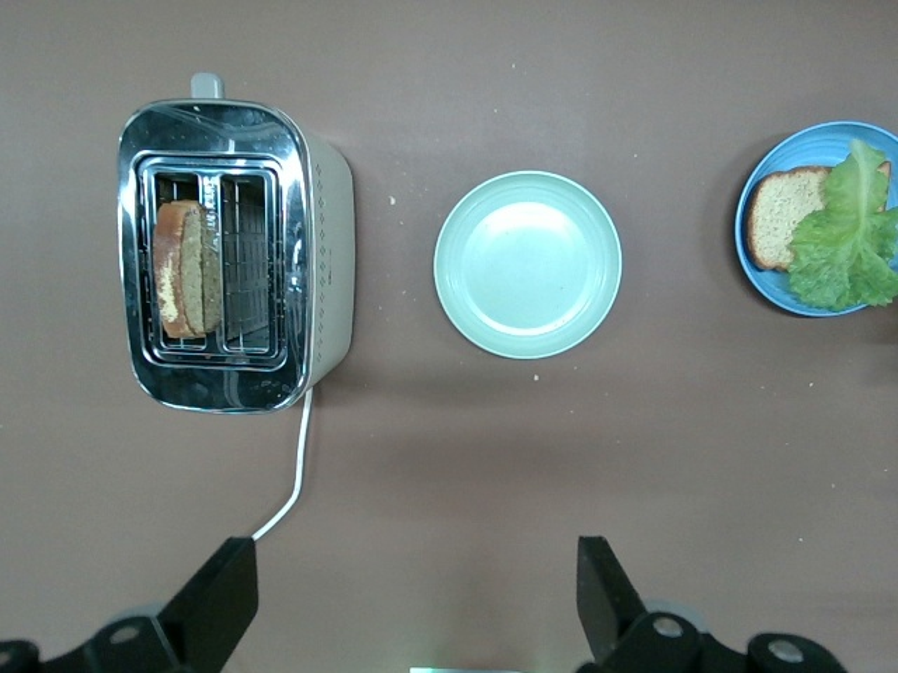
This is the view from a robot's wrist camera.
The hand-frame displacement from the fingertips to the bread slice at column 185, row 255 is 18.3 centimeters left, 10.5 centimeters up and 23.6 centimeters forward.
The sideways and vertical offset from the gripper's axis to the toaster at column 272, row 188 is 12.9 centimeters left and 15.8 centimeters up.
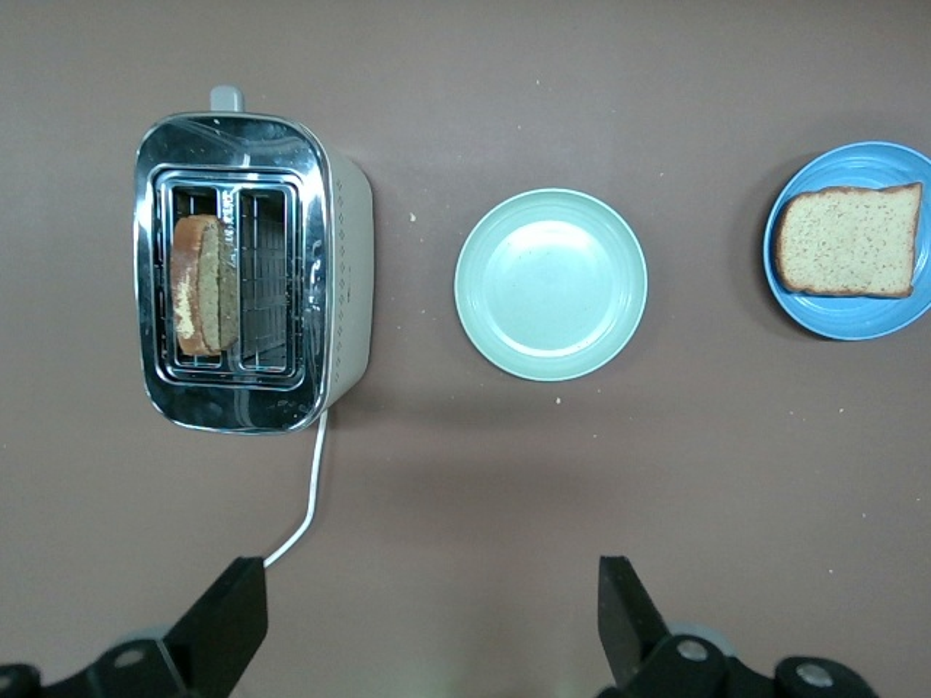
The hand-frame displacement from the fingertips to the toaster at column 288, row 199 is 12.6 centimeters left, 15.6 centimeters up and 27.1 centimeters forward.
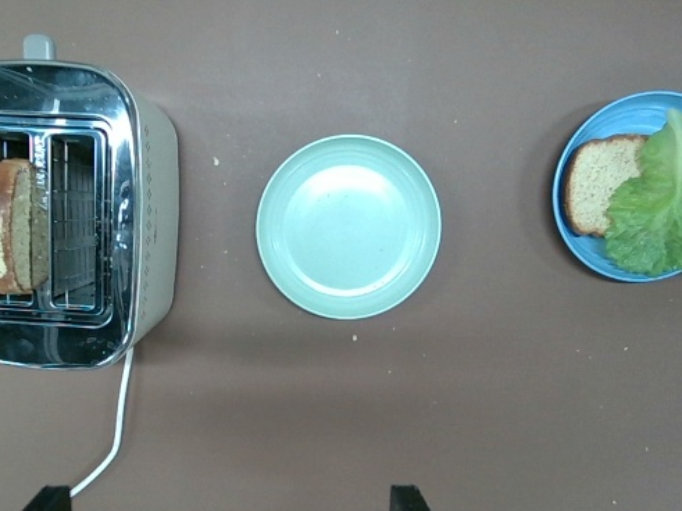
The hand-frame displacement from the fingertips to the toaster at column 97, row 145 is 12.2 centimeters left, 15.5 centimeters up and 26.7 centimeters forward.
